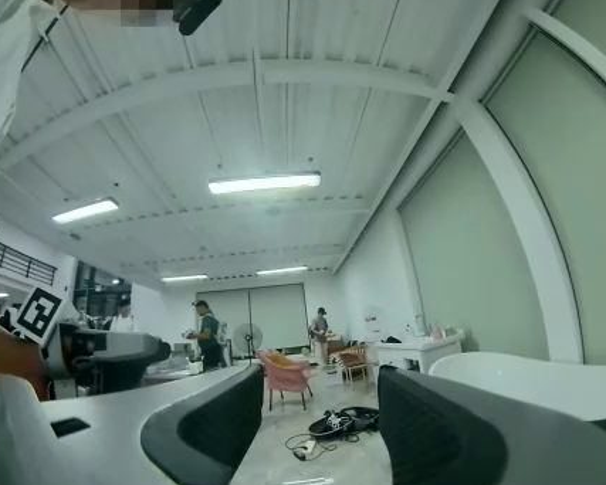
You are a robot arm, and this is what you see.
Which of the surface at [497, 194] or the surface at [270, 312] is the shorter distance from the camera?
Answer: the surface at [497, 194]
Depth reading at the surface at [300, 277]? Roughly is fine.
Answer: 5.9m
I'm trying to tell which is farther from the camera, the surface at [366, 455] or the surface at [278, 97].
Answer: the surface at [278, 97]
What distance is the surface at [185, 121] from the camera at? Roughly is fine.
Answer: 1.8m
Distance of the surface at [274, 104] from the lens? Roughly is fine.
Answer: 1.8m
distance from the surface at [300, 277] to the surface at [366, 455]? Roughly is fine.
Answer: 4.9m
